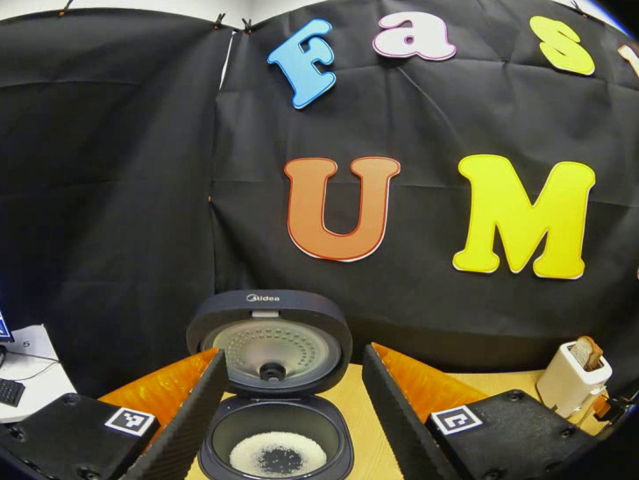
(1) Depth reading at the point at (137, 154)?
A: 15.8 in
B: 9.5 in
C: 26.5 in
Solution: C
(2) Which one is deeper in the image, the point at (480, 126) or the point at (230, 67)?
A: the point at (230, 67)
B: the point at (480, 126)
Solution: A
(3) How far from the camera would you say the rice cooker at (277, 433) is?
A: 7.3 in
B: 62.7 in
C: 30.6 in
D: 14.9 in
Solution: D
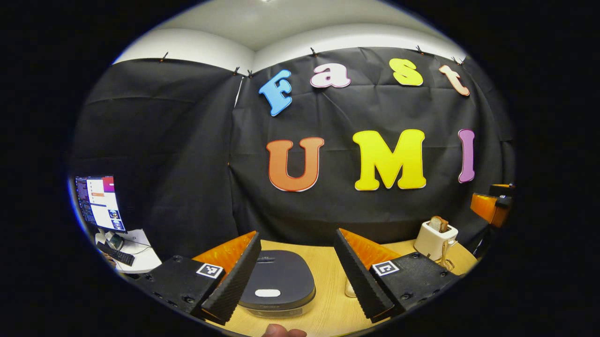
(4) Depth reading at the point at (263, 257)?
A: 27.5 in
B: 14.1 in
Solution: B
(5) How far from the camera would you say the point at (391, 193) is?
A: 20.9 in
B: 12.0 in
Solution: A
